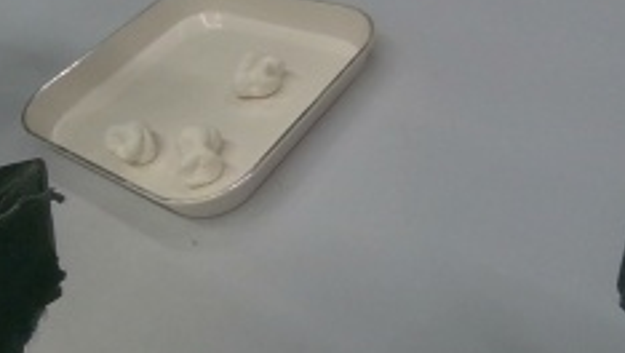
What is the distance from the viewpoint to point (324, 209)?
0.790 ft

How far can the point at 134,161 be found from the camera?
274mm

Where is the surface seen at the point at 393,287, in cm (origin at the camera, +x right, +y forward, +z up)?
(2.9, 21.1, -3.9)

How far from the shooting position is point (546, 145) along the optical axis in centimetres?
24.4

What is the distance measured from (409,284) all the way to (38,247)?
0.503ft

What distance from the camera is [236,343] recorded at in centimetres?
20.6

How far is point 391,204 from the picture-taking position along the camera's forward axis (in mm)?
237

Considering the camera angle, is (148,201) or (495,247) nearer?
(495,247)

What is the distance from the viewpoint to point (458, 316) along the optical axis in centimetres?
20.0

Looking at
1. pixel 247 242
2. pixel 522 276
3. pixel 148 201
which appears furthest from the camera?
pixel 148 201

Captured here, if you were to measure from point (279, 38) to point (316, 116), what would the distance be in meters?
0.09

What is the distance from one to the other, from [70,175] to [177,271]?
0.303 ft

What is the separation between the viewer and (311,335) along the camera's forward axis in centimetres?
20.3

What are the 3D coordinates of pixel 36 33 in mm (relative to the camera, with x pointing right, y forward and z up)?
(-195, 394, 101)

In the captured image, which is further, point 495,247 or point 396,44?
point 396,44

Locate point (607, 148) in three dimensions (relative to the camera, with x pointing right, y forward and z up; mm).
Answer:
(117, 238, 11)

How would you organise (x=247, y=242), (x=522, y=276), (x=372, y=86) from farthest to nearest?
1. (x=372, y=86)
2. (x=247, y=242)
3. (x=522, y=276)

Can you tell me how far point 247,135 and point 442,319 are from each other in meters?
0.13

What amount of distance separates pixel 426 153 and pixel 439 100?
1.42 inches

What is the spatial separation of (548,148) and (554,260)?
56 mm

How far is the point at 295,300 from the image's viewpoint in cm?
21.4

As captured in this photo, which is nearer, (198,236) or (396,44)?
(198,236)

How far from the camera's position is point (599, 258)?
0.21 metres
